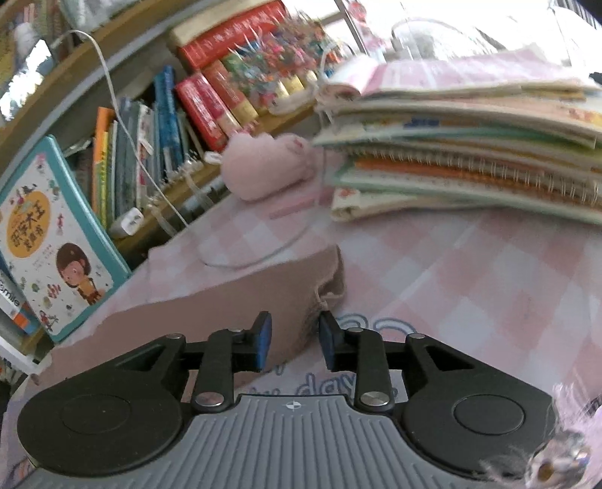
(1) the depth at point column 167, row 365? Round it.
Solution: Approximately 3 in.
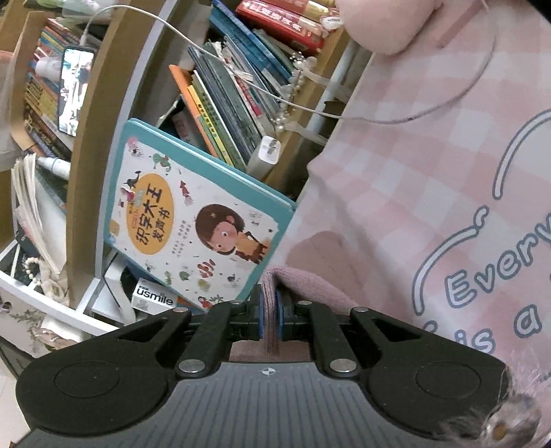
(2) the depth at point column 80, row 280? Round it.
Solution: Approximately 17 in.
